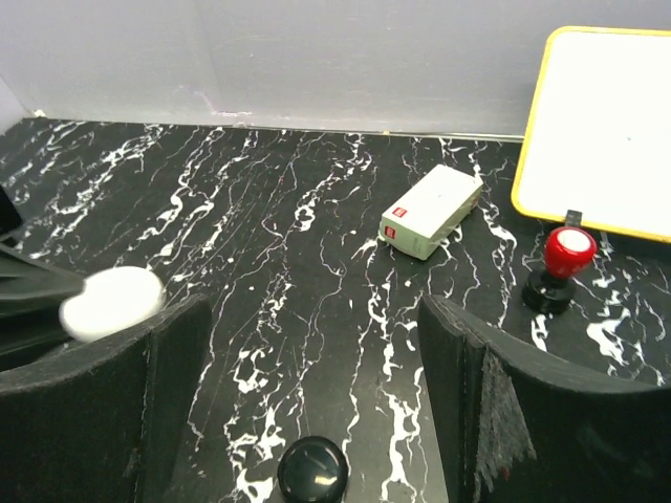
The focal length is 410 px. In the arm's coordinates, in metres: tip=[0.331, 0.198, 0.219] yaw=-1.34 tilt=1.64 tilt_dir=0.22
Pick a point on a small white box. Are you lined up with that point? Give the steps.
Small white box: pixel (432, 209)
Going straight down, the gripper lands at: (355, 471)
Error right in the image: about 0.092 m
Error up in the image: about 0.228 m
Image right, in the arm's axes = (cos(yaw), sin(yaw)) = (cos(-1.34), sin(-1.34)) = (0.229, -0.973)
Image up, in the arm's axes = (-sin(yaw), cos(yaw)) = (0.973, 0.229)
Move = error right * image right + error up * image up = 0.092 * (0.229, -0.973) + 0.228 * (0.973, 0.229) = (0.243, -0.037) m
New position = tip + move = (0.331, 0.198) + (0.243, -0.037) = (0.574, 0.161) m
Distance to move = sqrt(0.243^2 + (-0.037)^2) = 0.246 m
Lined up (within 0.02 m)? 0.246 >= 0.02, so no
